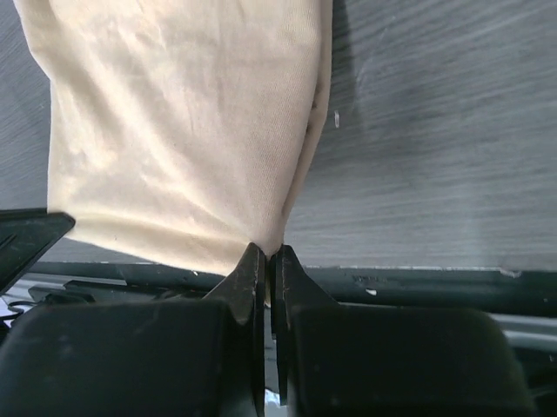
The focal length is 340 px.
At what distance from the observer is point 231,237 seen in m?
0.178

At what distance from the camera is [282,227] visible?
0.482 ft

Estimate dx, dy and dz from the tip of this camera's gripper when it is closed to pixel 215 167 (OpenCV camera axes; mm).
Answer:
(-32, -40, 37)

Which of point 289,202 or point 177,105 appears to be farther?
point 177,105

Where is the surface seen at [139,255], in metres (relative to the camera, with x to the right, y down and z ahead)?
(-0.093, 0.032, 0.226)

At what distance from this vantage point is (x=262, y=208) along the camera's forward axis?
15.2 centimetres

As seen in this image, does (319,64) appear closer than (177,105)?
Yes

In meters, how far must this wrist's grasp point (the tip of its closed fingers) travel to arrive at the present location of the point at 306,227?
0.078

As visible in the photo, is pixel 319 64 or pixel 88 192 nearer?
pixel 319 64

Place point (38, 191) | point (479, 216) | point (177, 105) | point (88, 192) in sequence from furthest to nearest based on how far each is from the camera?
point (38, 191)
point (88, 192)
point (177, 105)
point (479, 216)

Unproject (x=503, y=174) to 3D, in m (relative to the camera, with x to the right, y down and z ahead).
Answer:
(0.102, -0.015, 0.154)

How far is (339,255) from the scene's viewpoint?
0.729 ft

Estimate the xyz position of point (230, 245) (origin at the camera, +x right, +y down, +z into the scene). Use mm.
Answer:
(-26, 20, 179)

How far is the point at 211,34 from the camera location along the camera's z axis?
17.8 cm

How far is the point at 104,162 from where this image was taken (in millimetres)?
234

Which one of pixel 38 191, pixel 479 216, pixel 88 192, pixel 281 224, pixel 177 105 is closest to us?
pixel 281 224

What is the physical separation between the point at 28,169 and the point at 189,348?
453 mm

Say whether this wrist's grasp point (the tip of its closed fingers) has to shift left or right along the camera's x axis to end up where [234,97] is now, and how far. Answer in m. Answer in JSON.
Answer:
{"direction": "left", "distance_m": 0.021}

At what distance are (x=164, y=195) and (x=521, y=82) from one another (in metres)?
0.189

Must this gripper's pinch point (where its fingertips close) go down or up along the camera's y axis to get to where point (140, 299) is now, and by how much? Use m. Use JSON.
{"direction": "down", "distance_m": 0.087}

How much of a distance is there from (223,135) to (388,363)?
16.7 cm

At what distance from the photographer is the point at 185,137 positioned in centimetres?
19.7

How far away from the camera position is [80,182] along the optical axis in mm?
246

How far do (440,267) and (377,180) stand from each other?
6.1cm

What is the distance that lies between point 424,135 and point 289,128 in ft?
0.213

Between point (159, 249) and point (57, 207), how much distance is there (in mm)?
109

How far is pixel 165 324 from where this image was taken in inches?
1.29
